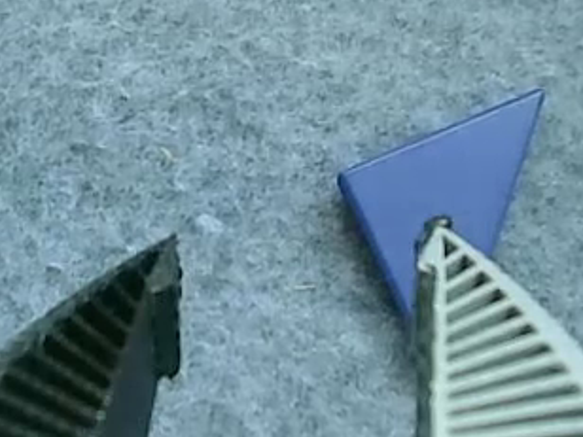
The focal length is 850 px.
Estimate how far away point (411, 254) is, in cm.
17.0
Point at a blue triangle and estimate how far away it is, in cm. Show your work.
Location: (460, 171)
Edges: (437, 132), (494, 247)
Span in the image = √((494 − 437)² + (247 − 132)²) = 128 px
Real span ≈ 2.6 cm
Distance from the camera = focal length × real span ÷ span in the image = 850 × 2.6 ÷ 128 = 17.3 cm
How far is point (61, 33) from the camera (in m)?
0.20
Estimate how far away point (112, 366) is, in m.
0.10
